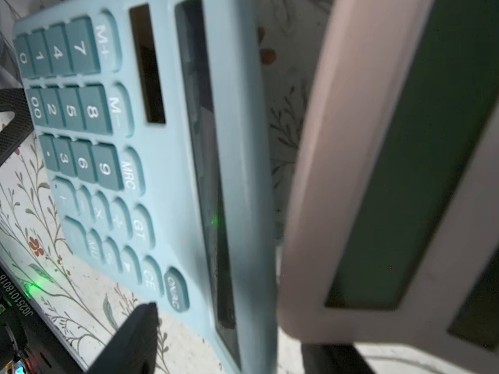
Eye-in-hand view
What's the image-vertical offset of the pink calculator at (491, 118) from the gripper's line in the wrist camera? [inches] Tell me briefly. About 2.7 inches up.
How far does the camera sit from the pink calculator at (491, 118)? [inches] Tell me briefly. Roughly 2.1 inches.
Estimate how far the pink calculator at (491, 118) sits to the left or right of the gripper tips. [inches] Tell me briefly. 1.8 inches to the right to line up with the pink calculator at (491, 118).
